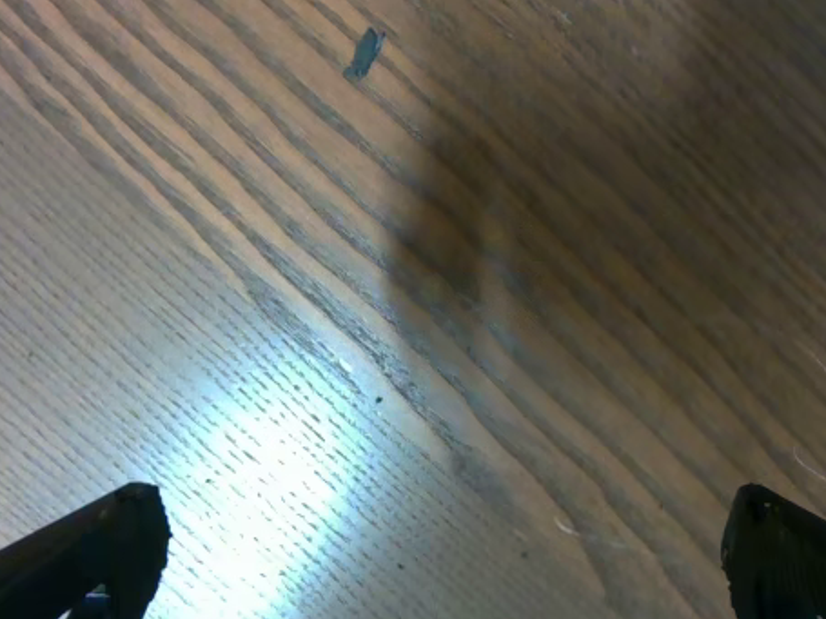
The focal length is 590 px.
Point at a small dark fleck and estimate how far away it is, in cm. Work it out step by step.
Pixel: (367, 51)
Opposite edges: (352, 80), (377, 31)
Size in the image = sqrt((377 - 352)^2 + (80 - 31)^2) = 55 px
True size ≈ 1.5 cm
Depth = focal length * true size / size in the image = 590 * 1.5 / 55 = 16.1 cm
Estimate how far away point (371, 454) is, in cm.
18.0
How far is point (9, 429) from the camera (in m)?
0.184
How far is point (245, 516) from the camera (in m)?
0.184
